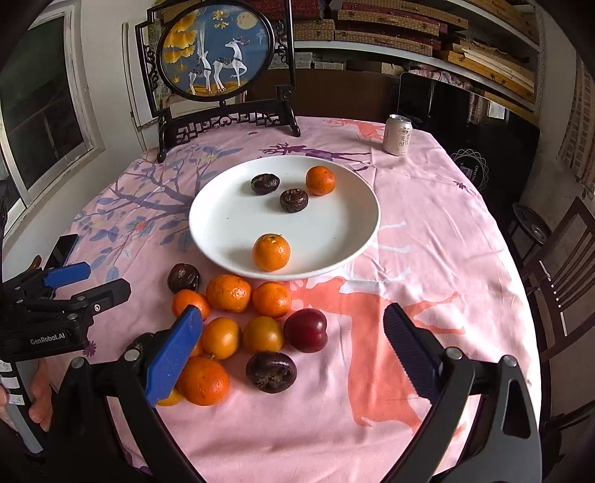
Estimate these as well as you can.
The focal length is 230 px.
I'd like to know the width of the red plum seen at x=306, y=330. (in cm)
3.7 centimetres
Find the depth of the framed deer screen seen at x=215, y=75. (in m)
0.446 metres
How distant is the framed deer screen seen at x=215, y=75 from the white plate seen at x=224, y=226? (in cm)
44.6 centimetres
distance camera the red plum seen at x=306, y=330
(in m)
0.178 metres
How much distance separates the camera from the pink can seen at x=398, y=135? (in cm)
43.3 centimetres
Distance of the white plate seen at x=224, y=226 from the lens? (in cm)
30.2 centimetres
